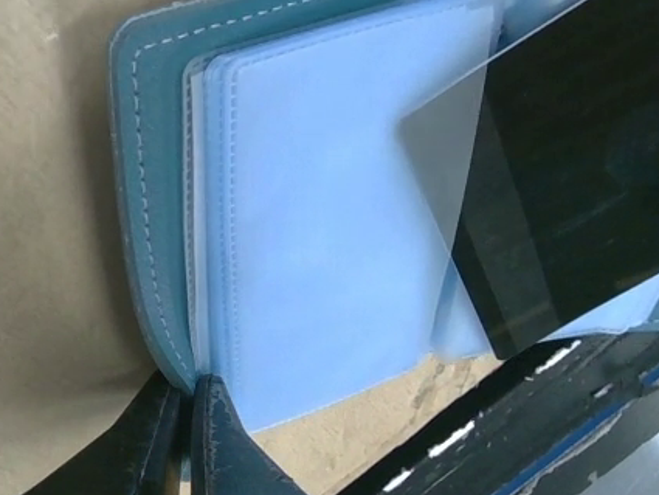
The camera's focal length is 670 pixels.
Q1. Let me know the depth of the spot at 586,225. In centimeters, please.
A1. ~16.2 centimeters

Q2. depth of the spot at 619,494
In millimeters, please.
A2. ~345 millimeters

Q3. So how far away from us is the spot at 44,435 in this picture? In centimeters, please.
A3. ~13.6 centimeters

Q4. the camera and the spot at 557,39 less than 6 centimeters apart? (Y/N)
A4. N

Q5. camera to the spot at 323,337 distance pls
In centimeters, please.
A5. ~15.0 centimeters

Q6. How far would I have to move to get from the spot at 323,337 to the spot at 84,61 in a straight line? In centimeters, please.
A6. ~7.8 centimeters

